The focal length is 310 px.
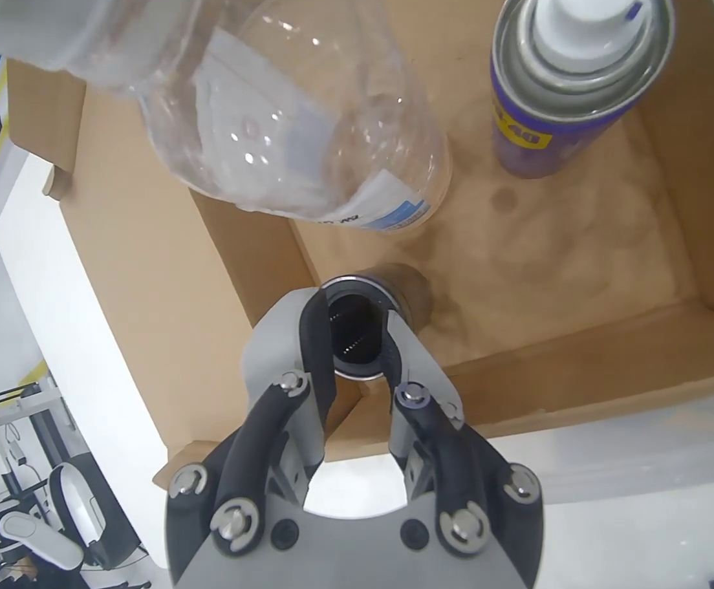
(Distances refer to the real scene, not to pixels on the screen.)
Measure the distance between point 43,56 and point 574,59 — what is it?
0.322 feet

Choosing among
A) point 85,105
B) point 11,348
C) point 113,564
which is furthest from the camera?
point 11,348

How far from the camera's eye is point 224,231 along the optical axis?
18.0 cm

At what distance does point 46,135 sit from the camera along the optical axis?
9.97 inches

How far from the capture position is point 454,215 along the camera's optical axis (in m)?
0.183

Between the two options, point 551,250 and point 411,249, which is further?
point 411,249

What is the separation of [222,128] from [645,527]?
0.956ft

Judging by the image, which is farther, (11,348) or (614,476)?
(11,348)

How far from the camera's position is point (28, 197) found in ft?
1.207

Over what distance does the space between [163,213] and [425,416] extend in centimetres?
20.4

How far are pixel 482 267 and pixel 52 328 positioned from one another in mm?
555

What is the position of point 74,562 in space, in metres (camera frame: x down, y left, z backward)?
(1.532, 1.637, -1.477)

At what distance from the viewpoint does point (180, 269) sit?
0.670ft

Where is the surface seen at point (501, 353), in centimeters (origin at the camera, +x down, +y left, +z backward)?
(3.5, -8.7, -18.5)

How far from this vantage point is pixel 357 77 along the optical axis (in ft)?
0.210

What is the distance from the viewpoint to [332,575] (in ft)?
0.165

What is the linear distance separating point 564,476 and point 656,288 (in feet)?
0.404

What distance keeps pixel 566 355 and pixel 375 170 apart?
0.460 ft

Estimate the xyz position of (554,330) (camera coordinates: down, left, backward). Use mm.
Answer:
(20, -111, -173)

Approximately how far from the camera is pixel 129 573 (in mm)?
1998

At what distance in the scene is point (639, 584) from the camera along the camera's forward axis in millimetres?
173

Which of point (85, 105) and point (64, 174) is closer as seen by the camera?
point (85, 105)

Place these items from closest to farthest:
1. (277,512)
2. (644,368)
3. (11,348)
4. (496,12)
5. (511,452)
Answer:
(277,512)
(644,368)
(496,12)
(511,452)
(11,348)
